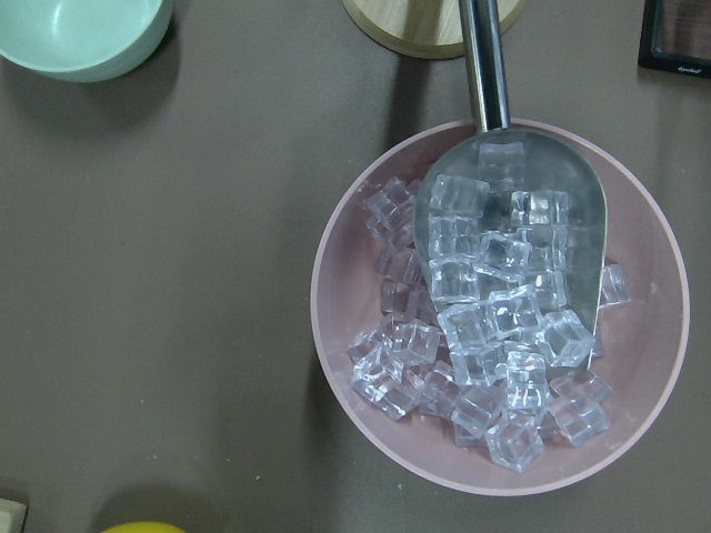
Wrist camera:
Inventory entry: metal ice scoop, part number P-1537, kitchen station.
Q1. Given 0.62 metres, is the pink ice bowl at <346, 334> nearer the camera than that? Return a boolean.
A1. true

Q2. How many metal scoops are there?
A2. There is one metal scoop.

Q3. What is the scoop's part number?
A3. P-1537

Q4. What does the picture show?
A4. A top-down view of a pink bowl of clear ice-like cubes with a metal scoop in it, on a grey-brown surface with parts of other items at the edges.

Q5. how far away is the point at <131, 31> from the pink ice bowl at <346, 334>
(in m) Use a full sentence.
A5. Measured in 3D, the distance from the pink ice bowl at <346, 334> to the point at <131, 31> is 0.28 metres.

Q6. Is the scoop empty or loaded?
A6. The scoop is loaded with clear cubes.

Q7. Roughly how far is the point at <601, 104> from the point at <150, 215> in the actual scene, in m? Use a full sentence.
A7. The straight-line distance between the point at <601, 104> and the point at <150, 215> is 0.34 metres.

